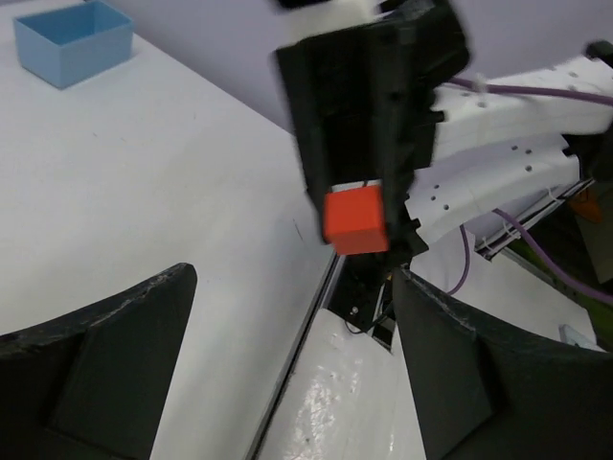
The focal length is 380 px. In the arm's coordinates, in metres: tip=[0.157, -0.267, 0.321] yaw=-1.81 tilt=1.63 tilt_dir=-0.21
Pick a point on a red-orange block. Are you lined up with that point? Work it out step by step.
Red-orange block: at (354, 222)
Where the gripper would land, going straight down: (161, 449)
Offset right in the image ≈ 0.040 m
Offset up in the image ≈ 0.053 m
Image right, in the arm's axes = (cos(yaw), sin(yaw)) = (cos(-1.81), sin(-1.81)) = (-0.237, -0.972)
Image up, in the arm's axes = (-sin(yaw), cos(yaw)) = (0.972, -0.237)
Move = offset right × image right + offset up × image up = 0.040 × (-0.237, -0.972) + 0.053 × (0.972, -0.237) = (0.042, -0.051) m
Goal = tip + move = (0.157, -0.267) + (0.042, -0.051) = (0.199, -0.318) m
Length of the move = √(0.042² + (-0.051)²) = 0.066 m
Lined up (within 0.02 m)? 0.066 ≥ 0.02, so no
